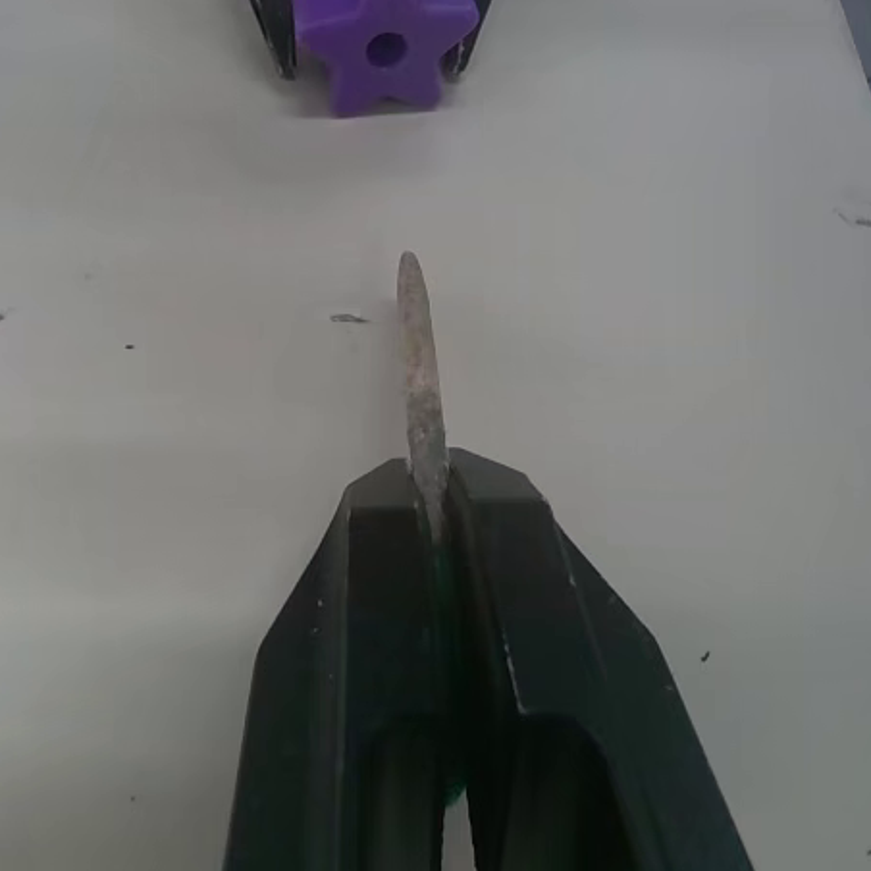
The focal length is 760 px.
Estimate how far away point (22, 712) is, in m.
0.10
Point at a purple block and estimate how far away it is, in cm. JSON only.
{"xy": [380, 12], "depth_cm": 13.0}
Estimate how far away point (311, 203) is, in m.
0.14
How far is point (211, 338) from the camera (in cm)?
12.4
